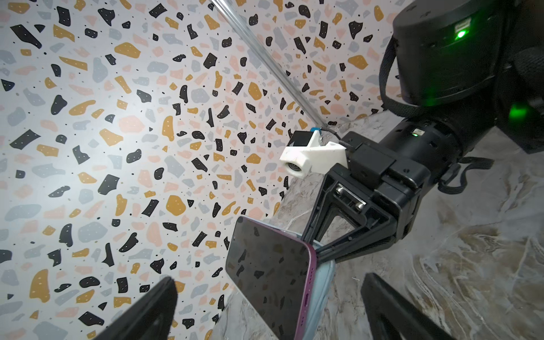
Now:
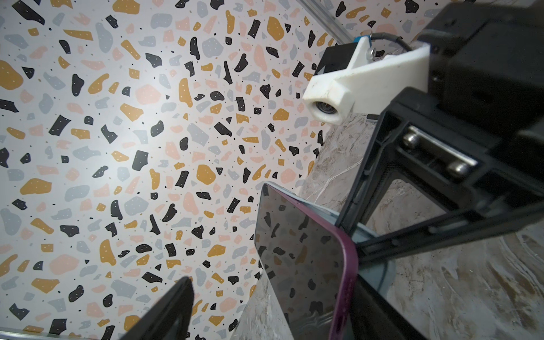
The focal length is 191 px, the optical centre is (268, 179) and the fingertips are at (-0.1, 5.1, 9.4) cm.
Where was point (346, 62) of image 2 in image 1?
[306, 142]
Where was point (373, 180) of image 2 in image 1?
[321, 213]
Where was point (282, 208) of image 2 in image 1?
[257, 234]
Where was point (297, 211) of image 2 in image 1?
[271, 234]
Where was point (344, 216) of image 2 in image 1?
[305, 235]
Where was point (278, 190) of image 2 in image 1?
[253, 220]
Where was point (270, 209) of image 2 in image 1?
[246, 235]
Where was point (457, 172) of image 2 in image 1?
[359, 208]
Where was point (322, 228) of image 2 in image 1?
[292, 244]
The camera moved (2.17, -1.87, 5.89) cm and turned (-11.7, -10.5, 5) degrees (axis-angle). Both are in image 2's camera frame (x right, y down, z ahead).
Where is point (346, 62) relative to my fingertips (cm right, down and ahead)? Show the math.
Match in image 1: (306, 142)
Lens distortion: small, but non-square pixels can throw off triangulation
Estimated depth ≈ 13.1 cm
Right of the camera ≈ 5.4 cm
Down from the camera ≈ -7.5 cm
From the fingertips = (right, down, depth) - fingertips = (5.4, -7.5, 13.1) - (-0.1, 5.1, 9.4) = (5.5, -12.6, 3.7) cm
Between the fingers? no
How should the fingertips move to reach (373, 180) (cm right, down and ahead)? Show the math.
Match in image 1: (321, 213)
Lens distortion: small, but non-square pixels can throw off triangulation
Estimated depth ≈ 10.1 cm
Right of the camera = (x - centre x) · depth / focal length = (373 - 268) · 10.1 / 191 = 5.6 cm
Down from the camera = (y - centre y) · depth / focal length = (180 - 179) · 10.1 / 191 = 0.1 cm
From the fingertips = (right, down, depth) - fingertips = (5.6, 0.1, 10.1) - (-0.1, 5.1, 9.4) = (5.7, -5.0, 0.7) cm
Between the fingers? no
